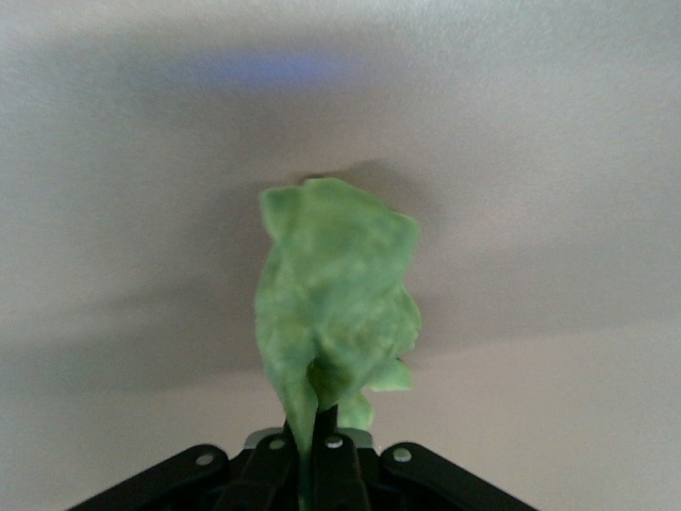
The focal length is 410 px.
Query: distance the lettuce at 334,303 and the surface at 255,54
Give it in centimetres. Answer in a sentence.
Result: The vector from the lettuce at 334,303 to the surface at 255,54 has a length of 8.5 cm.
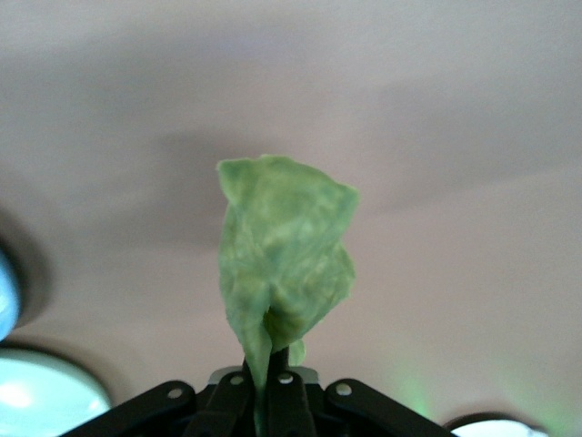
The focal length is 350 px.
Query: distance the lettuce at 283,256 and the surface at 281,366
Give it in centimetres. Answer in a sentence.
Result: The vector from the lettuce at 283,256 to the surface at 281,366 has a length of 4.2 cm.
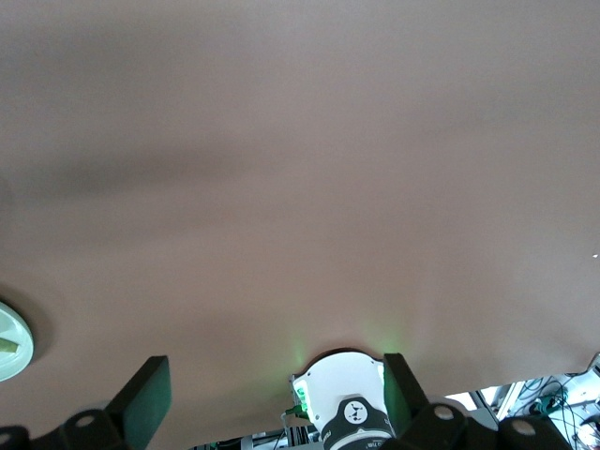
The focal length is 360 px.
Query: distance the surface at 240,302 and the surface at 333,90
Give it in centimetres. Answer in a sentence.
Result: The vector from the surface at 240,302 to the surface at 333,90 has a length of 34.6 cm.
